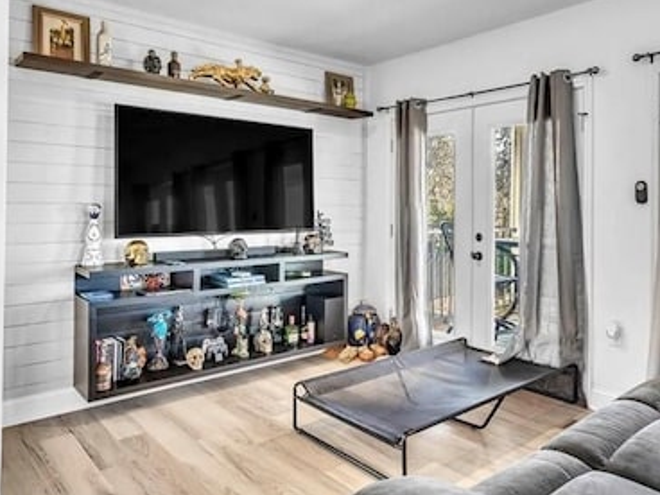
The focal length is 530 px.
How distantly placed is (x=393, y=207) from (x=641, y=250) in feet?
7.23

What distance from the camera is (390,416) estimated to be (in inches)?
103

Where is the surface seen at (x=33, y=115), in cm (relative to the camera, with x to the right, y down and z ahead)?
(-176, -81, 344)

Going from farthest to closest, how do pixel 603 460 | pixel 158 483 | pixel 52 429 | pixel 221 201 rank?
pixel 221 201, pixel 52 429, pixel 158 483, pixel 603 460

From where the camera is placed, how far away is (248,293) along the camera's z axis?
405 centimetres

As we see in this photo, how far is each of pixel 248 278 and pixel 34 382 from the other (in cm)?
136

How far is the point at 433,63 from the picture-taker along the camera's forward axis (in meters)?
4.27

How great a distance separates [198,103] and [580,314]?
10.0 ft

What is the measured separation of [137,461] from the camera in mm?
2870

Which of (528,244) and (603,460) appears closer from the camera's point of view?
(603,460)

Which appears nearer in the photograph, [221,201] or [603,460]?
[603,460]

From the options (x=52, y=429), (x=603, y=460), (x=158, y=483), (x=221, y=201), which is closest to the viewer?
(x=603, y=460)

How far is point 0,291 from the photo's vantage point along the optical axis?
7.49 feet

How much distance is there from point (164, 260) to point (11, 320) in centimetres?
89

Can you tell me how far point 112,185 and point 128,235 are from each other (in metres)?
0.37

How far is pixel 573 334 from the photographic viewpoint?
3277 millimetres

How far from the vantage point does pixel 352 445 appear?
2909 millimetres

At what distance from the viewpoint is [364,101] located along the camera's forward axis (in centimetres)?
496

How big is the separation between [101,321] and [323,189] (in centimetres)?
201

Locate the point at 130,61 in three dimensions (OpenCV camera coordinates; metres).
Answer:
(-1.33, -1.28, 3.76)

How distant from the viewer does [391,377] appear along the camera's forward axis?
10.4 ft

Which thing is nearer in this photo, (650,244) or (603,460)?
(603,460)

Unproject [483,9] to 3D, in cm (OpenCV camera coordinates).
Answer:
(103, -159, 334)
